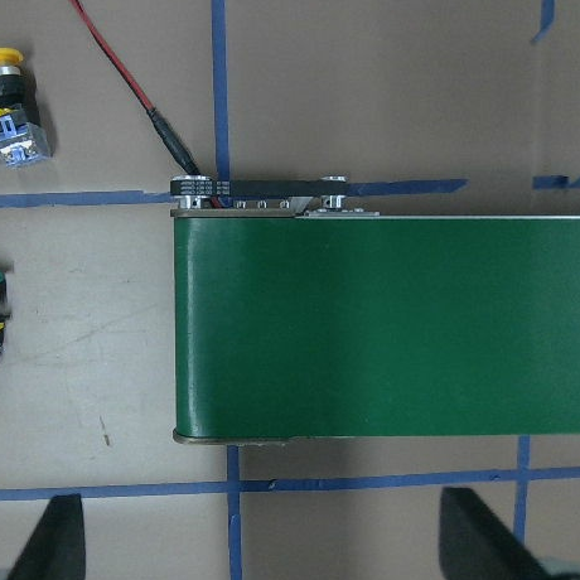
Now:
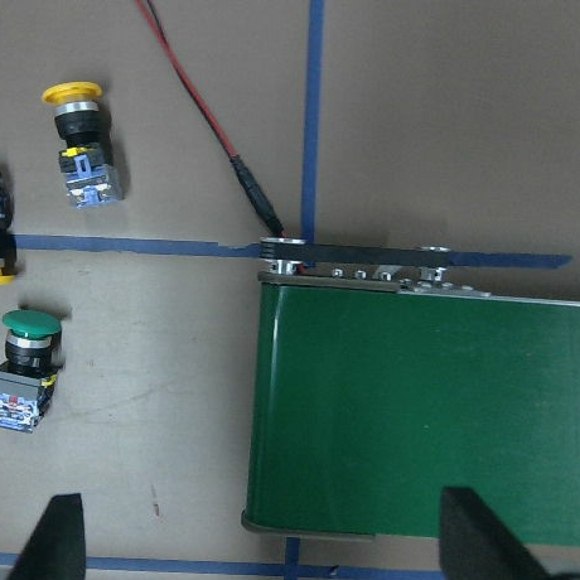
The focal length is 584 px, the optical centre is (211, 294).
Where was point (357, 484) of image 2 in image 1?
[273, 394]
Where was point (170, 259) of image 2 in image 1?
[100, 209]
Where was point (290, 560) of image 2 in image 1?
[232, 477]
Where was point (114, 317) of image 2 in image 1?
[53, 266]
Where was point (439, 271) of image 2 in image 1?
[338, 198]
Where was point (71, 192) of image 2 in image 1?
[0, 151]
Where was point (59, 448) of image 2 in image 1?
[14, 390]
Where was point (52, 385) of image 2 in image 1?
[0, 332]
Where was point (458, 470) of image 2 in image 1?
[363, 375]
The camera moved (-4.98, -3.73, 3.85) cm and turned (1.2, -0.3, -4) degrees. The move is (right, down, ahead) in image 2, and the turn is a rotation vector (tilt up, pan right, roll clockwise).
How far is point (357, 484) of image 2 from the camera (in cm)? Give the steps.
Same point in image 1: (273, 394)
Lens distortion: small
Without the rotation = (273, 394) rotated by (-1.2, 0.3, 4) degrees = (269, 411)
Parallax in x = 269 − 357 = -88 px
Pixels from centre = 269 − 211 = 58 px
Depth = (focal length × move right − pixels from centre × move ahead) / parallax = (584 × (-4.98) − 58 × 3.85) / (-88) = (-2908.32 − 223.3) / (-88) = -3131.62 / (-88) = 35.6 cm
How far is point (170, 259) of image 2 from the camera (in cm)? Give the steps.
Same point in image 1: (100, 209)
Lens distortion: small
Without the rotation = (100, 209) rotated by (-1.2, 0.3, 4) degrees = (109, 214)
Parallax in x = 109 − 170 = -61 px
Pixels from centre = 109 − 211 = -102 px
Depth = (focal length × move right − pixels from centre × move ahead) / parallax = (584 × (-4.98) − (-102) × 3.85) / (-61) = (-2908.32 − (-392.7)) / (-61) = -2515.62 / (-61) = 41.2 cm
